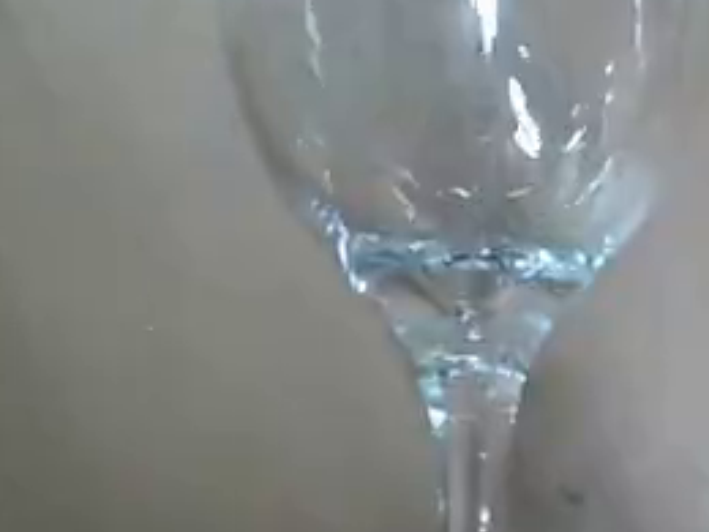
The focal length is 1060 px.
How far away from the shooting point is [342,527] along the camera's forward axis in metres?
0.32

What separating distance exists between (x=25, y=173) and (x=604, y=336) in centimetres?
20.1

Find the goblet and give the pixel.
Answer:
(473, 25)

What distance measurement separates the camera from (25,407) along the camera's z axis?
0.35 m

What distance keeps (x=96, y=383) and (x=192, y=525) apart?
0.06m

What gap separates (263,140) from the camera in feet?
1.15

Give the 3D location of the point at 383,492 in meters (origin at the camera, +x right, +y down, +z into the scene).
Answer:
(0.009, 0.068, 0.318)

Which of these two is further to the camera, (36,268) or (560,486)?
(36,268)

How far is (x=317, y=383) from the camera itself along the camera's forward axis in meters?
0.33

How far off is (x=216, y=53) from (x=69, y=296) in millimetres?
94

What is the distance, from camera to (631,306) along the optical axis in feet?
1.03

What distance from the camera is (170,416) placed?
13.42 inches

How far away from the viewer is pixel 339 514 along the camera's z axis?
0.32 m

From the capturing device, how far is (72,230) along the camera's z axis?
14.47 inches

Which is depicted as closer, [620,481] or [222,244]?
[620,481]

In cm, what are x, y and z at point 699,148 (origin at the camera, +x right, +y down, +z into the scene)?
(10.8, -3.7, 32.1)

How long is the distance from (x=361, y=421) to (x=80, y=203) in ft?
0.40

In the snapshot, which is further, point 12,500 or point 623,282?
point 12,500
